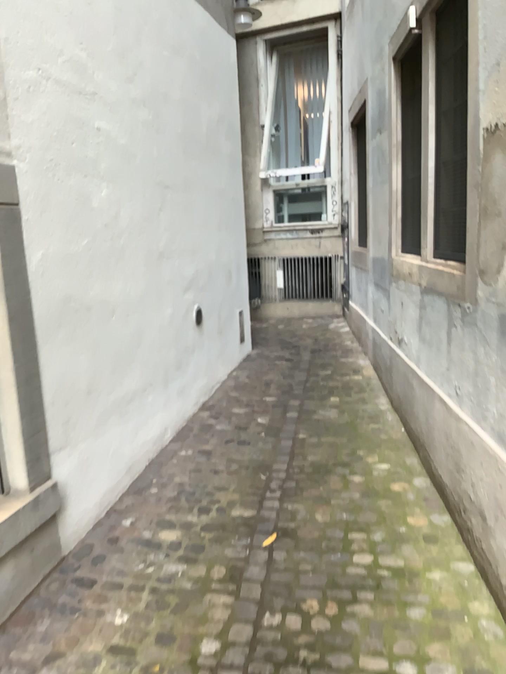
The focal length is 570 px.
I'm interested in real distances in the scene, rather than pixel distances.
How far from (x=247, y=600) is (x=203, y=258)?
2.75 m

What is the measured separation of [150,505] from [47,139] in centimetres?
182

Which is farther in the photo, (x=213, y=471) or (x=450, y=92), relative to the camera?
(x=213, y=471)

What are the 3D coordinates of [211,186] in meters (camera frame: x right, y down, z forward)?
(-0.33, -1.16, 4.64)

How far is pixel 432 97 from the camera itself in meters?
2.91

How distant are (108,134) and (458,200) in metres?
1.79

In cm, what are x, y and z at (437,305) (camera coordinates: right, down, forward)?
(91, -12, 280)

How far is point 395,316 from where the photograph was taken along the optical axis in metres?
3.88

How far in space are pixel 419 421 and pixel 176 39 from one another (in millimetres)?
2980

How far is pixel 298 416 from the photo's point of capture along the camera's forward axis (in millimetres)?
4000

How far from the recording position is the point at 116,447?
304 cm

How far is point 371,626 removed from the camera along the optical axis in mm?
2043

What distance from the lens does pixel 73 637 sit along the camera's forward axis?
6.77 feet

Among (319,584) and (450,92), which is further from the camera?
(450,92)

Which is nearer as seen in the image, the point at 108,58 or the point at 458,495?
the point at 458,495

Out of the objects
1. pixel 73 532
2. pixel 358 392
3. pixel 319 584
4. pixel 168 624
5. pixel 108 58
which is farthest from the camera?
pixel 358 392

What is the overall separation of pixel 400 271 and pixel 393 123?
1.04 meters

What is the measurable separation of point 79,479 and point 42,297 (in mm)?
892

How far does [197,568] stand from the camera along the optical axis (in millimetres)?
2418

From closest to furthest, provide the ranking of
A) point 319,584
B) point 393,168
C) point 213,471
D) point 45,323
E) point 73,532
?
point 319,584
point 45,323
point 73,532
point 213,471
point 393,168

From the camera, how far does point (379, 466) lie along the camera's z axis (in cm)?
320

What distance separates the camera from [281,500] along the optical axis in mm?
2918

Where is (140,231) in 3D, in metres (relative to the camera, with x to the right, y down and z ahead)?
(-0.65, -0.57, 3.32)
